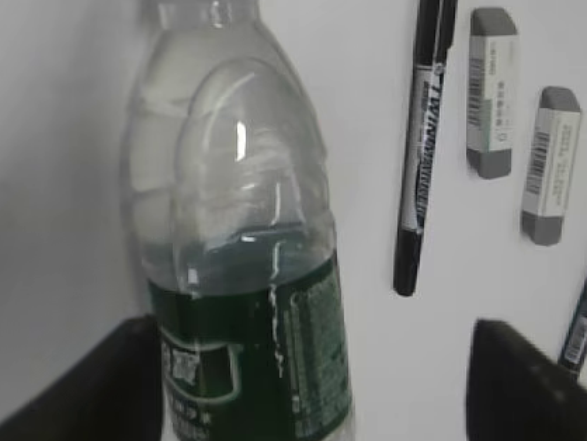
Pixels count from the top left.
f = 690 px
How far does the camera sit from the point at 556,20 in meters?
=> 0.276 m
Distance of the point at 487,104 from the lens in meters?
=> 0.263 m
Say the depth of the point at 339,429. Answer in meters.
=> 0.218 m
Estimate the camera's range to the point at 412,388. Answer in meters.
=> 0.300 m
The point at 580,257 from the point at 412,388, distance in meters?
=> 0.100 m
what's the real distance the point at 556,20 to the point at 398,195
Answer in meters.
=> 0.097 m
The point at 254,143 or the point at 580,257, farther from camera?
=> the point at 580,257
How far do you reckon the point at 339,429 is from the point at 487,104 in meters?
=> 0.132 m
